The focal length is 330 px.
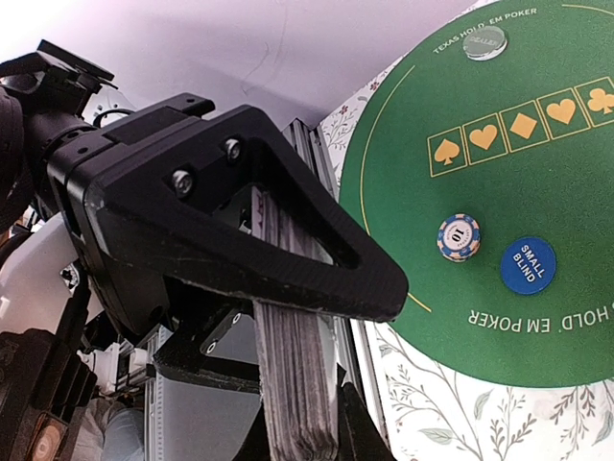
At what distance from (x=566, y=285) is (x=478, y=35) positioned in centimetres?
33.0

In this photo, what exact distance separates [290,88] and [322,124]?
95 mm

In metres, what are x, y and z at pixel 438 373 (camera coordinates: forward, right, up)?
(0.246, 0.111, -0.124)

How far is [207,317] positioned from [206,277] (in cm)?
6.1

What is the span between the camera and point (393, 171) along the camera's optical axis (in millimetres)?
372

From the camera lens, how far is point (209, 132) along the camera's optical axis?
0.094 metres

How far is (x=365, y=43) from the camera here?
19.32 inches

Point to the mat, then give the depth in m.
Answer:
[536,162], 0.246 m

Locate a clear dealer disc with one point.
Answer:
[484, 42]

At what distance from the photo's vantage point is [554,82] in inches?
9.88

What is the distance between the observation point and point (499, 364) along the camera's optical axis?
21.1cm

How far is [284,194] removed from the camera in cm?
10.3

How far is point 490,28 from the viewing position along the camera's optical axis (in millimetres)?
323

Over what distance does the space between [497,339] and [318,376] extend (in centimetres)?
21.8

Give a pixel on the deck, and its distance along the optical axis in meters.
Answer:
(297,383), 0.068 meters

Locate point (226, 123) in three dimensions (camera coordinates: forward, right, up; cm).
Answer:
(10.0, -2.6, 3.4)

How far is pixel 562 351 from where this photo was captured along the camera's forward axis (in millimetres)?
179

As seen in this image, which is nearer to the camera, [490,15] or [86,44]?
[490,15]

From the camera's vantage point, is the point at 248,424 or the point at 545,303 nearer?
the point at 545,303

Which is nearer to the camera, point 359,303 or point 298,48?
point 359,303
